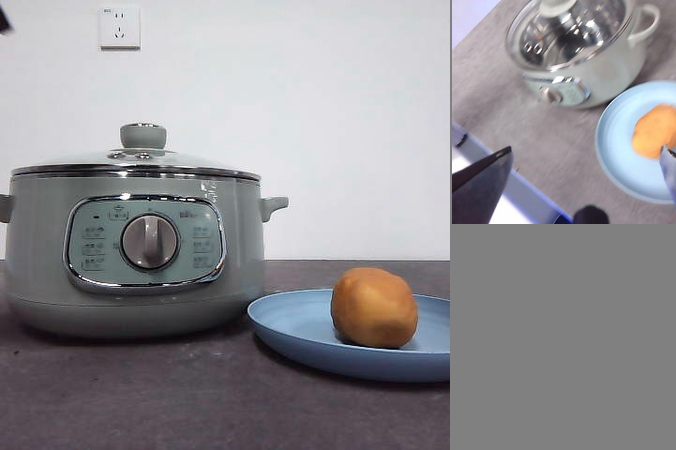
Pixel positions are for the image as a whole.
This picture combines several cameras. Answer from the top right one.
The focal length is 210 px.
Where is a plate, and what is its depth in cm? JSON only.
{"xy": [630, 168], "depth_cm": 33.2}
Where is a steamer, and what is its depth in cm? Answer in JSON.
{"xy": [583, 70], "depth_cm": 31.5}
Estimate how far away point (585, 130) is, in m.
0.40
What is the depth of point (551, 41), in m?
0.47
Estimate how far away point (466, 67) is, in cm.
65.6
